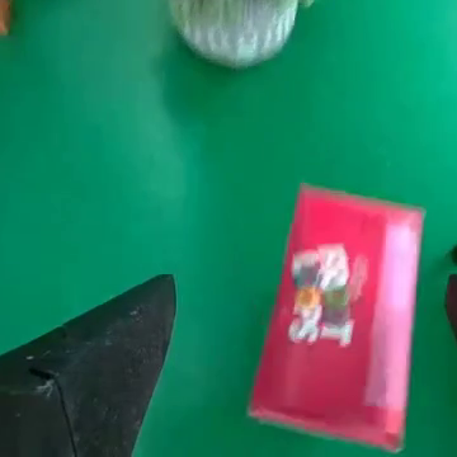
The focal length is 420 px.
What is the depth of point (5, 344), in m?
0.217
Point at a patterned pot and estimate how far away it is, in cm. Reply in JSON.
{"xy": [235, 31], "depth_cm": 27.3}
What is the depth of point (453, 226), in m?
0.268
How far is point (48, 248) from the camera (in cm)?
24.0
